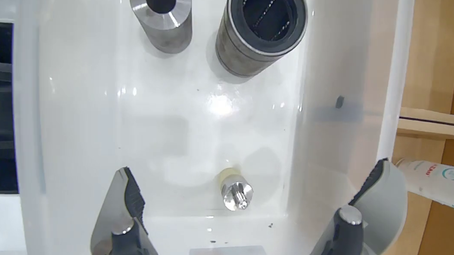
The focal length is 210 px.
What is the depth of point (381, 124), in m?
0.122
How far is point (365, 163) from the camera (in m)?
0.134
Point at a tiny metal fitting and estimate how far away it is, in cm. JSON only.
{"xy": [235, 193], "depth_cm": 16.5}
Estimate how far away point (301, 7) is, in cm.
12.5
